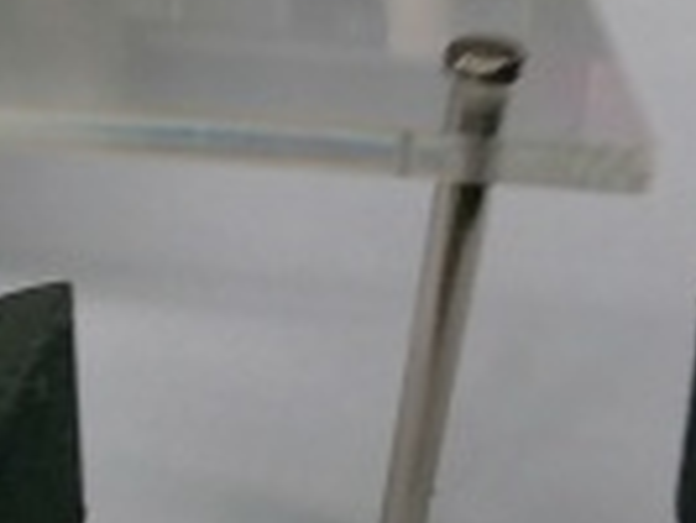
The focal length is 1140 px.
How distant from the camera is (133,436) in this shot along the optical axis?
15.6cm

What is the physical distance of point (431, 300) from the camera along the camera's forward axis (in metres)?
0.122

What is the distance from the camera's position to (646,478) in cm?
15.7

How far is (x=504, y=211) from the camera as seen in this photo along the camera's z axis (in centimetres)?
19.3

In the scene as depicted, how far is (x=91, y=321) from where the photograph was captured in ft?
0.558

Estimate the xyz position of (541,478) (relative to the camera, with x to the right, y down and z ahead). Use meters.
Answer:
(0.026, 0.030, 0.156)

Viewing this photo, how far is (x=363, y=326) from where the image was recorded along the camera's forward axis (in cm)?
17.3

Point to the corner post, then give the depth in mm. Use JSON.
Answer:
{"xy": [436, 316], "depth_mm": 123}

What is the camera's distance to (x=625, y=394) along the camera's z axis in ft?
0.549

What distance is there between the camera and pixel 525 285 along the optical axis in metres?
0.181

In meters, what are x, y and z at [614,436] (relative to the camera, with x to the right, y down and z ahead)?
(0.037, 0.025, 0.162)
